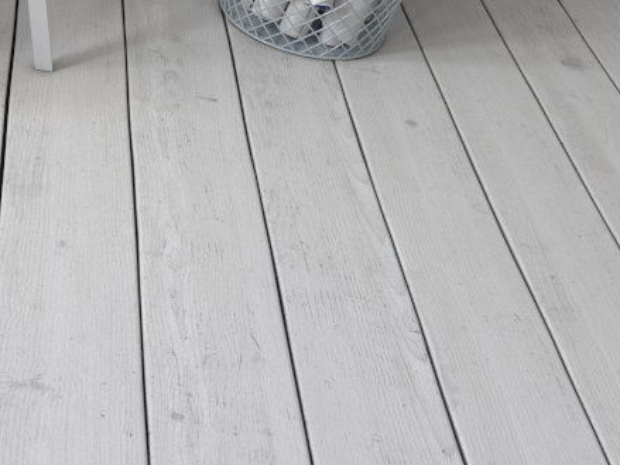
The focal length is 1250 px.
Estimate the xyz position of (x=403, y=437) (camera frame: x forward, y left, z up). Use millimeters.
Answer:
(1398, -98, -220)

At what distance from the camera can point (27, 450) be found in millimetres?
1235

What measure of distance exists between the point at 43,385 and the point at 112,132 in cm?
51

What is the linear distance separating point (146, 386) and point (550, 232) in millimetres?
701

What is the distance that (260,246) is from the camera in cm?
160

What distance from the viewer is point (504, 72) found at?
7.12 ft

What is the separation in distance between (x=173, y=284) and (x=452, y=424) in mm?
355

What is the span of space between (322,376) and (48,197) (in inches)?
16.4

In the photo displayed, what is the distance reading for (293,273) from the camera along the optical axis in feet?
5.16

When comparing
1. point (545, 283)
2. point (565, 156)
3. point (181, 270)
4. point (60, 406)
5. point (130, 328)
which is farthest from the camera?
point (565, 156)

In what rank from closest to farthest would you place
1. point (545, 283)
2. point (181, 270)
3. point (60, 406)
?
point (60, 406), point (181, 270), point (545, 283)

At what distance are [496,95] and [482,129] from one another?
13 cm

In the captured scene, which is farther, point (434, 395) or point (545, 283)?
point (545, 283)

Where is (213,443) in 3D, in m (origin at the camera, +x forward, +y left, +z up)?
(1.31, 0.10, -0.22)

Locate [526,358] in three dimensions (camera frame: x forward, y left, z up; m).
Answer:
(1.56, -0.26, -0.15)

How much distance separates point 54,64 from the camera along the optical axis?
1.82 metres

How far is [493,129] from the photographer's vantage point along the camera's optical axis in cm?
200

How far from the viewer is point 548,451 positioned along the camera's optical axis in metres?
1.44

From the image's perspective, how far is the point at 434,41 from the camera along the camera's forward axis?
220 cm

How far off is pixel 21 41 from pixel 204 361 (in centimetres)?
69

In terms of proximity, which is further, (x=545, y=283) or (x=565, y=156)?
(x=565, y=156)

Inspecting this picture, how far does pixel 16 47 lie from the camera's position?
1.83 metres

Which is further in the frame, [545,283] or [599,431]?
[545,283]
